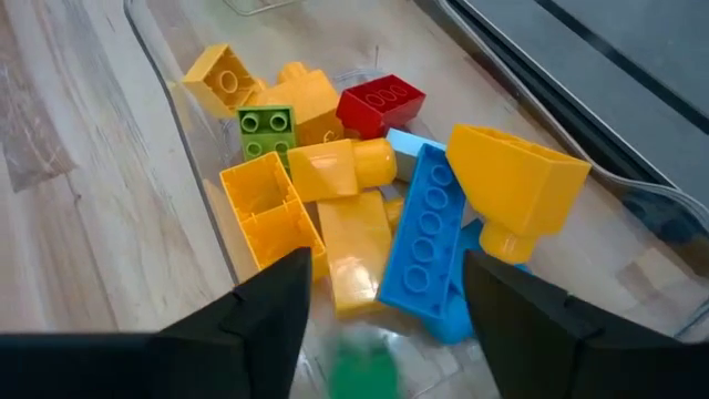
Operator: To have a horizontal scan of the image reach the blue studded plastic block at (417, 275) only after the green block at (261, 143), should it begin at the right or left edge?
Robot: Left
Operator: Is the x-value of the blue studded plastic block at (417, 275) larger than that of the green block at (261, 143) in the image?
Robot: Yes
